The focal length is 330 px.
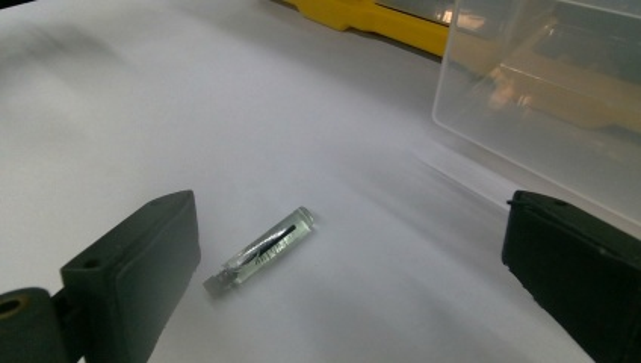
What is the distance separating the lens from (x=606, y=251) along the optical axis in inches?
2.53

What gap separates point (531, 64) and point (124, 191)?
226mm

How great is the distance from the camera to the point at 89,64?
0.859 ft

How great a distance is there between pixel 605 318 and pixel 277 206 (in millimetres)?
122

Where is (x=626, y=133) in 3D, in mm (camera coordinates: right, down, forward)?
(156, -25, 165)

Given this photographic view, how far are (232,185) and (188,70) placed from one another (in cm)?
12.9

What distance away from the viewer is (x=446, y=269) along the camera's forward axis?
13.2 cm

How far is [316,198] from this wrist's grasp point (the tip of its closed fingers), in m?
0.049

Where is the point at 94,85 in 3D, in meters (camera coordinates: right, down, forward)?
(-0.165, -0.071, 0.240)

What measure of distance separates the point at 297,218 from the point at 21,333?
104mm

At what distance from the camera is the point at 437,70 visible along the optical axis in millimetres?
228

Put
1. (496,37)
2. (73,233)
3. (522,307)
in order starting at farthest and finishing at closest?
1. (496,37)
2. (73,233)
3. (522,307)

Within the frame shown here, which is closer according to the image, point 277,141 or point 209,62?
point 277,141

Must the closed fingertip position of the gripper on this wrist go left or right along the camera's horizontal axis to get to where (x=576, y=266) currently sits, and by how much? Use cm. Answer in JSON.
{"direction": "right", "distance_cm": 4.7}

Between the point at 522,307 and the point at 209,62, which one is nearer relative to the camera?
the point at 522,307

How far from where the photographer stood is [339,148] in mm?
182

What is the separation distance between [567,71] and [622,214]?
74 mm

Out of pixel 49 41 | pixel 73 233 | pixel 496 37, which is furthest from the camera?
pixel 49 41

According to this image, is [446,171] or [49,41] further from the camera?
[49,41]

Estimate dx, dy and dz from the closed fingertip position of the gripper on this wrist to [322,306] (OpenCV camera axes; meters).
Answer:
(-0.008, 0.039, 0.013)

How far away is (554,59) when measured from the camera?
0.166 m

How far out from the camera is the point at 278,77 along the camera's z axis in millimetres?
233

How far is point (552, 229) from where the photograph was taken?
0.075 meters

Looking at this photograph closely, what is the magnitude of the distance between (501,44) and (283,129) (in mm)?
129

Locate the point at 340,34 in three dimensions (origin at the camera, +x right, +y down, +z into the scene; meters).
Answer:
(0.018, -0.124, 0.273)

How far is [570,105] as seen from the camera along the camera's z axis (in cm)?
17.6

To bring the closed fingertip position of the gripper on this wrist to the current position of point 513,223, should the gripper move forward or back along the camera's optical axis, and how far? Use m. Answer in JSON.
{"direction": "back", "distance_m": 0.026}
